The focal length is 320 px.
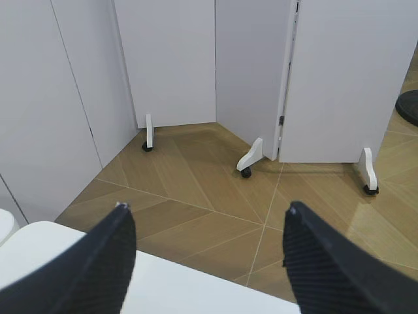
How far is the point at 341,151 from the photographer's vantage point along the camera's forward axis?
4.389 feet

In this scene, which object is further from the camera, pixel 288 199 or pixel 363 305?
pixel 288 199

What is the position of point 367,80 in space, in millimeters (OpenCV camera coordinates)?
(553, -223, 1134)

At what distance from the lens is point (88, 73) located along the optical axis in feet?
4.01

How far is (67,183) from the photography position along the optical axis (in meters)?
1.24

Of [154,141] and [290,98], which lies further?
[154,141]

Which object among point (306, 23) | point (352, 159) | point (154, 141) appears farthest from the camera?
point (154, 141)

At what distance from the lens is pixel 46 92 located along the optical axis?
1050mm

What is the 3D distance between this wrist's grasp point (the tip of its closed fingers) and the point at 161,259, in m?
0.22

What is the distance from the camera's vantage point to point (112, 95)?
4.624 feet

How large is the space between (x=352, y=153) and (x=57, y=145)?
3.783 feet

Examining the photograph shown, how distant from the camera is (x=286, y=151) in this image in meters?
1.35

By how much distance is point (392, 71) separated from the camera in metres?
1.11

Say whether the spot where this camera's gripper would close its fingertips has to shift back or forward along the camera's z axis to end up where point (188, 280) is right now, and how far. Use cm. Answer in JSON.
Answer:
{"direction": "forward", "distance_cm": 17.8}

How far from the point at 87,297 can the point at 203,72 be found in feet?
4.63

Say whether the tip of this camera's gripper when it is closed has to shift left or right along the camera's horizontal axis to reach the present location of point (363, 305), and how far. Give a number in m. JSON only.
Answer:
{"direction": "right", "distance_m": 0.031}

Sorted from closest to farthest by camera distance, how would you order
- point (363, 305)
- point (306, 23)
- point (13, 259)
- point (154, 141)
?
point (363, 305) < point (13, 259) < point (306, 23) < point (154, 141)

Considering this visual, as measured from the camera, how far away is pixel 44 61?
1015 millimetres

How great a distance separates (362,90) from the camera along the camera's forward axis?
1.16 meters

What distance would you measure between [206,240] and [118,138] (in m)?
0.70

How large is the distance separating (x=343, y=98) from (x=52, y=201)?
1.12 m

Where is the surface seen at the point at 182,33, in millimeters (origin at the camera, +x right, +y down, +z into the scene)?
(-113, -456, 1327)

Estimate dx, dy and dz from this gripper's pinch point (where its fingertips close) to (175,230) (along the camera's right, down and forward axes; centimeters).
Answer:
(-12.7, 28.6, 104.8)

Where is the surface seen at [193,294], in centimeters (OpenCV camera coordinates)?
(-1.6, 13.4, 28.8)

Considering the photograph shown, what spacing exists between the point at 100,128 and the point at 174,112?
1.204ft

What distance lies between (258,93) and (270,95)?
0.07 meters
